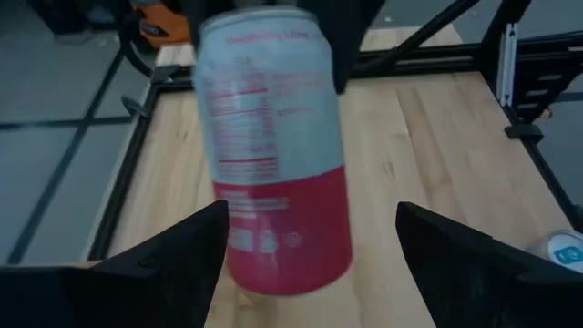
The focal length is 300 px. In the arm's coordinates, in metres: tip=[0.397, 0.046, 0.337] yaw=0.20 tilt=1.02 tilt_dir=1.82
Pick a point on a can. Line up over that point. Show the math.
Can: pixel (264, 83)
Where the gripper would land: (321, 226)
Error right in the picture: about -0.017 m
Error up in the picture: about 0.035 m
Picture right, in the arm's axes = (cos(yaw), sin(yaw)) = (cos(0.20), sin(0.20)) = (0.980, 0.199)
Picture up, in the arm's axes = (-sin(yaw), cos(yaw)) = (-0.199, 0.980)
Move = error right * picture right + error up * picture up = -0.017 * (0.980, 0.199) + 0.035 * (-0.199, 0.980) = (-0.024, 0.031) m
New position = tip + move = (0.397, 0.046) + (-0.024, 0.031) = (0.373, 0.077) m
Distance to move = sqrt((-0.024)^2 + 0.031^2) = 0.039 m
Lined up to begin with (within 0.02 m)? 0.039 >= 0.02, so no
